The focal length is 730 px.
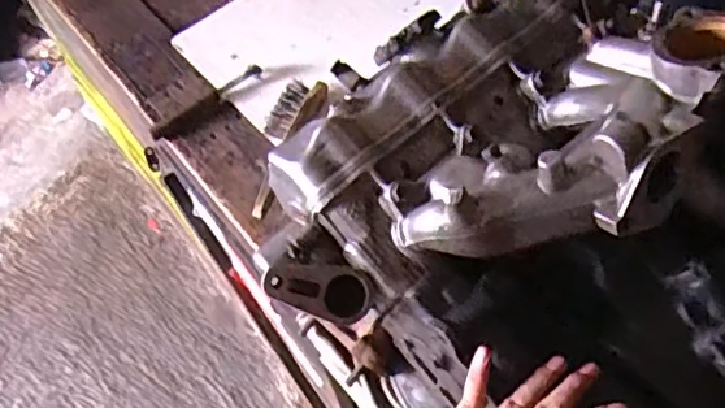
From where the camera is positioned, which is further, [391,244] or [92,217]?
[92,217]

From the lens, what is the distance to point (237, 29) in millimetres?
1051

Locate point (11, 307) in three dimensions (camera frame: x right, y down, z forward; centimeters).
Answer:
(-77.4, 22.7, 161.8)

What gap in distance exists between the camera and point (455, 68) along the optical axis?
565 mm

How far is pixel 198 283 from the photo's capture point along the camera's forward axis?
155.7 cm

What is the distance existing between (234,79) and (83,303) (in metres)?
0.84

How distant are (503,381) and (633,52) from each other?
0.810 ft

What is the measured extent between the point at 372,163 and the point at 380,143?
0.02 m

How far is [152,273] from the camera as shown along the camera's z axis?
1.59 meters

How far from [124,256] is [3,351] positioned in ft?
1.04

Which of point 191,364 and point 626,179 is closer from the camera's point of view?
point 626,179

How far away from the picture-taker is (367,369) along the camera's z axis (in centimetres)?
70.0

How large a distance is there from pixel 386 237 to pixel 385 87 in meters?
0.12

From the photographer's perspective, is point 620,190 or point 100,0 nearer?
point 620,190

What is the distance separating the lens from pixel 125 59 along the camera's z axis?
41.74 inches

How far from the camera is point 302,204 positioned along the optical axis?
1.846ft

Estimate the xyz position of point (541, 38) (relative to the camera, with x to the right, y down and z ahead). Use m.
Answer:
(0.142, -0.131, 0.583)

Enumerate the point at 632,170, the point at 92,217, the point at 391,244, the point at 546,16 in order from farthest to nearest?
the point at 92,217 → the point at 546,16 → the point at 391,244 → the point at 632,170

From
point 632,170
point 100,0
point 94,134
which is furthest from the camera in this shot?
point 94,134

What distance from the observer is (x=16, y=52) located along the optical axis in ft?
6.79

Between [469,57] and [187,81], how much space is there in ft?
1.83

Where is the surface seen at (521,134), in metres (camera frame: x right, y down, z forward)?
(0.120, -0.052, 0.552)

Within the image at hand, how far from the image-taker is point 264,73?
0.99 meters
